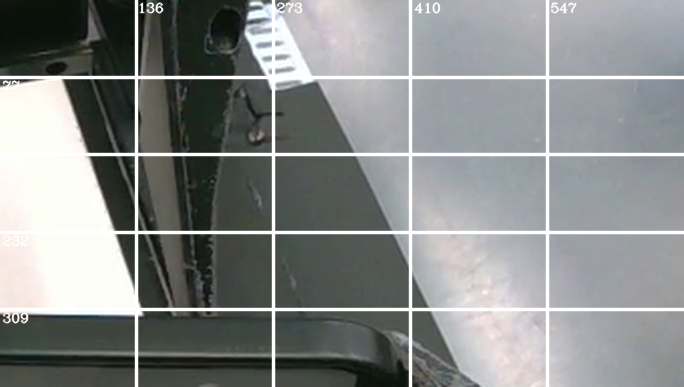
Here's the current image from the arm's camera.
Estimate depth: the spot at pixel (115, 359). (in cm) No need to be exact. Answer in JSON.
{"result_cm": 11}

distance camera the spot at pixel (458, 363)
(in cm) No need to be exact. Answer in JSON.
{"result_cm": 47}

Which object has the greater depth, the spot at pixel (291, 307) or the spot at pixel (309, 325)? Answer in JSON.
{"result": "spot at pixel (291, 307)"}

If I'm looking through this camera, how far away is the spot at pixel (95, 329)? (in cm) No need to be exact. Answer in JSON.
{"result_cm": 12}

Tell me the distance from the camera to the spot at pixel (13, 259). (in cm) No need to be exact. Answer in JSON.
{"result_cm": 42}

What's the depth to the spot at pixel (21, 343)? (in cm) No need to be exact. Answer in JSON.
{"result_cm": 11}

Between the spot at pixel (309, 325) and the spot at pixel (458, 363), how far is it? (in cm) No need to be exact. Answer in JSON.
{"result_cm": 36}

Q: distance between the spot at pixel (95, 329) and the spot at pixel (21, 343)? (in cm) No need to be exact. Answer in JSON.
{"result_cm": 1}

